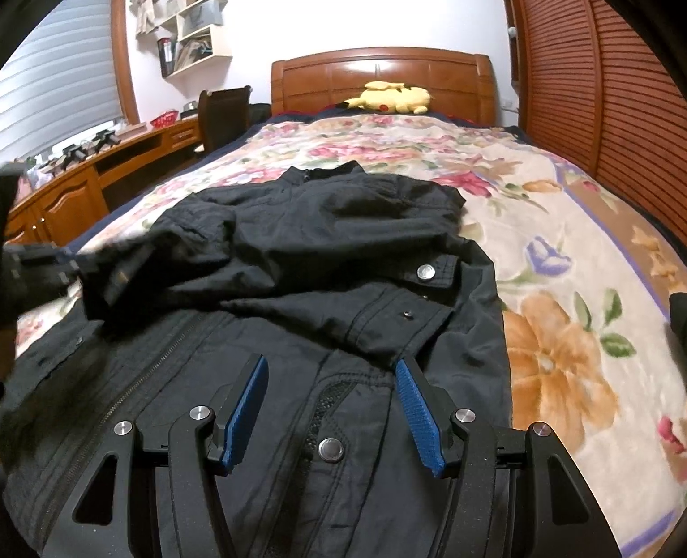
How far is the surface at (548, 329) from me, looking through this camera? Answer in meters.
Roughly 0.195 meters from the viewpoint.

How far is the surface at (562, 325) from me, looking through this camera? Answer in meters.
Roughly 0.197 meters from the viewpoint.

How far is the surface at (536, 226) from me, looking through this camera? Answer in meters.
Roughly 0.341 meters from the viewpoint.

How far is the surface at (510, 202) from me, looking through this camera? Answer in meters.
Roughly 0.409 meters from the viewpoint.

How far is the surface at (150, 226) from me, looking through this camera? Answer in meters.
Roughly 0.483 meters from the viewpoint.

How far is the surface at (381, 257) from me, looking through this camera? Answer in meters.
Roughly 0.238 meters from the viewpoint.

